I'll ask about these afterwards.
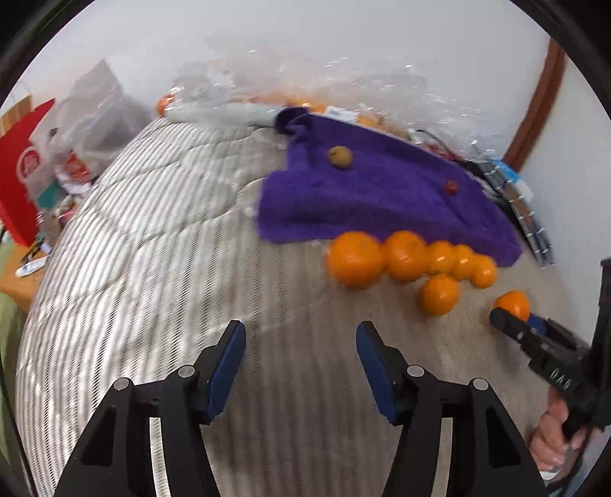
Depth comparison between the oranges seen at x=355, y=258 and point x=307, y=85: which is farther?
point x=307, y=85
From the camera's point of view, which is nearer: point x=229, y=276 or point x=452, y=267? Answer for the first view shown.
point x=229, y=276
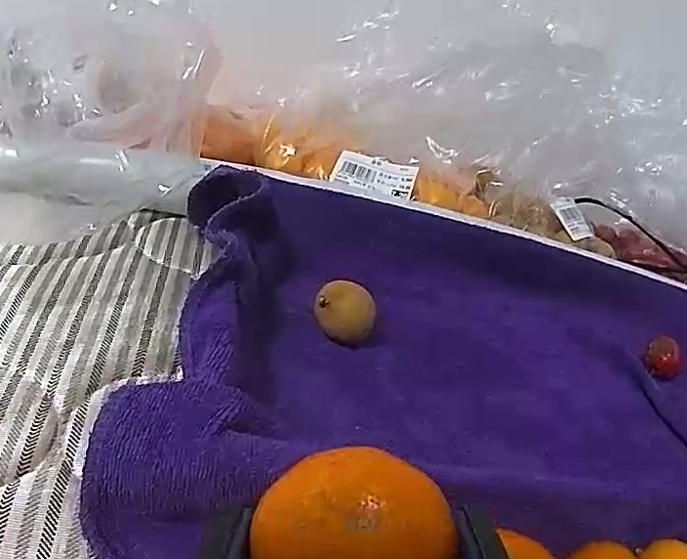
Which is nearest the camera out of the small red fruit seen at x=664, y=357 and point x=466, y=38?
small red fruit seen at x=664, y=357
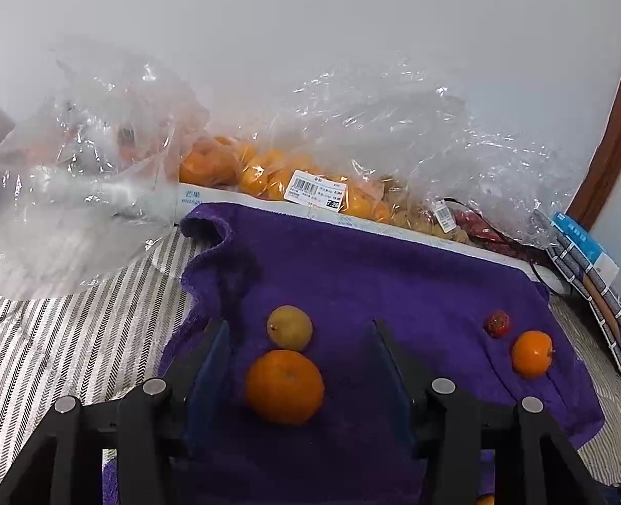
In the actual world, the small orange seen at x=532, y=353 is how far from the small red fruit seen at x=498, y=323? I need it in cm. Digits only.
4.7
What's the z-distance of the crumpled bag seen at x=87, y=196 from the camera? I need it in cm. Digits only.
16.2
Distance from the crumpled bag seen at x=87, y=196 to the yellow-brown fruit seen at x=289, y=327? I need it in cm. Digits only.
15.1
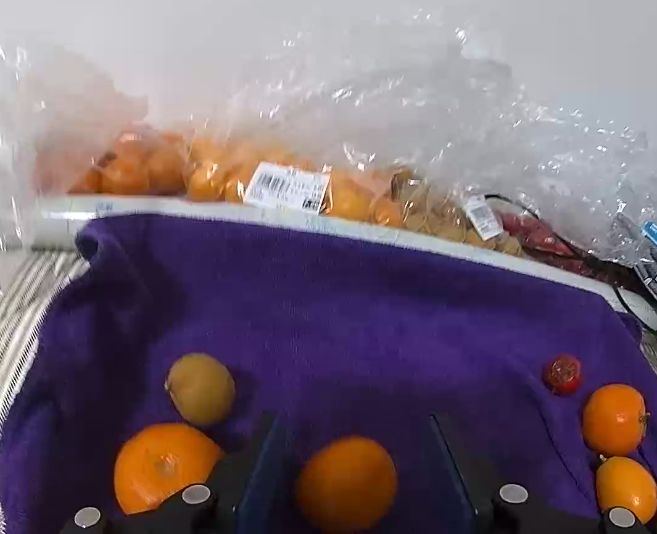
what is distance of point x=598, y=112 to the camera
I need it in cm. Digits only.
35.9
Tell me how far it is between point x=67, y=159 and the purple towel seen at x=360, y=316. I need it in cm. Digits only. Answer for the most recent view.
20.4
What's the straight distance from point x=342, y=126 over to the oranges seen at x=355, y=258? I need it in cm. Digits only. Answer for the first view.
24.8
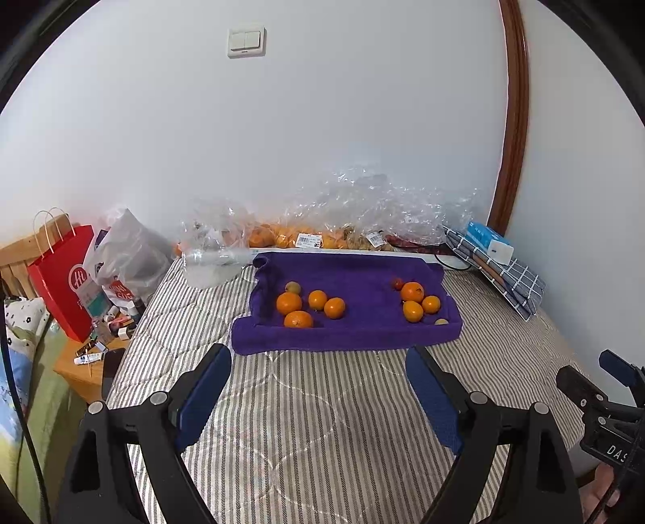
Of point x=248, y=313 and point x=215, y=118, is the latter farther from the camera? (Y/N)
Y
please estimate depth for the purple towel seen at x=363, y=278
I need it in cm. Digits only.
49.2
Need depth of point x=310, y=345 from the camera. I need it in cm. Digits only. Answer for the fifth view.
34.2
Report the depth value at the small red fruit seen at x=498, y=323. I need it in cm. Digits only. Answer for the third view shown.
24.7
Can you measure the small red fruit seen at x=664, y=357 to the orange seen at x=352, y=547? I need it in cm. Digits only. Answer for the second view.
28.8
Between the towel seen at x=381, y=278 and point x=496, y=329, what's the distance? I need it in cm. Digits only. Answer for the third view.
12.0
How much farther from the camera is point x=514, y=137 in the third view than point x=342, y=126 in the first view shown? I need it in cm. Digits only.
13.2
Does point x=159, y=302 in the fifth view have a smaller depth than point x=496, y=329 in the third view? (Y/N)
N
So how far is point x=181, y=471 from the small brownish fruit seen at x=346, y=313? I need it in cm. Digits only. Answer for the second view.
12.4
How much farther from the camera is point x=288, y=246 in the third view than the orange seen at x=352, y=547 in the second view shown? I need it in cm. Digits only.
14.9
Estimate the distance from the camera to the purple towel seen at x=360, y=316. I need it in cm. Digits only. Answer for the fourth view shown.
20.6
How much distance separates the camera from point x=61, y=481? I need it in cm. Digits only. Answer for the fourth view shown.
8.4
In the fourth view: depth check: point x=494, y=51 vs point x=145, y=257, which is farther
point x=494, y=51
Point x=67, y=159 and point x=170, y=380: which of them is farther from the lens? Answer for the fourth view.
point x=67, y=159
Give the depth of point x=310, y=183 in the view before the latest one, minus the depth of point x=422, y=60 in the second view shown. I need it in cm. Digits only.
-19.4
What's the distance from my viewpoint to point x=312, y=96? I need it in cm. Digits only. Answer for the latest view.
47.1
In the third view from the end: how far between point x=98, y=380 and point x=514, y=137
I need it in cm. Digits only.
60.4
